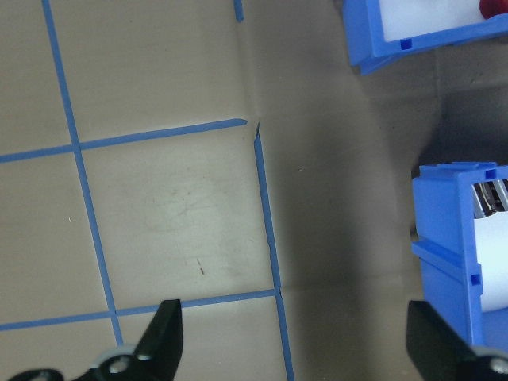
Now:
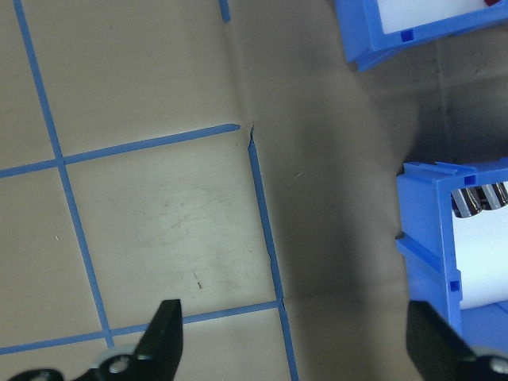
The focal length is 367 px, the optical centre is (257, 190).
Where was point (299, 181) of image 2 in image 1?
[301, 176]
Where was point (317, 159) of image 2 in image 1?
[318, 156]
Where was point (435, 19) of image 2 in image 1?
[435, 29]
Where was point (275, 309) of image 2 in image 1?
[273, 297]
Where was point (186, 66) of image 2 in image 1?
[200, 63]
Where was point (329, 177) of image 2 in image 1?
[330, 173]
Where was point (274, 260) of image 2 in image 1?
[273, 250]
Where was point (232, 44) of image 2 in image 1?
[244, 44]
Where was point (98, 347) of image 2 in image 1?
[103, 326]
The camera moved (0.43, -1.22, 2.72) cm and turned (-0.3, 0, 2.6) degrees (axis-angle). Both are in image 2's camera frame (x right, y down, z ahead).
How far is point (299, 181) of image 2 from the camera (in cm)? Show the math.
In image 1: (301, 176)
Lens distortion: small
Corrected for the turn = (301, 176) rotated by (0.3, 0, -2.6) degrees = (300, 172)
Shift in y = 172 − 181 = -9 px, too small to triangulate
Depth ≈ 46.2 cm
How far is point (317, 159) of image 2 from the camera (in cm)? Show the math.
In image 1: (318, 156)
Lens distortion: small
Corrected for the turn = (318, 156) rotated by (0.3, 0, -2.6) degrees = (316, 151)
Shift in y = 151 − 159 = -8 px, too small to triangulate
Depth ≈ 45.7 cm
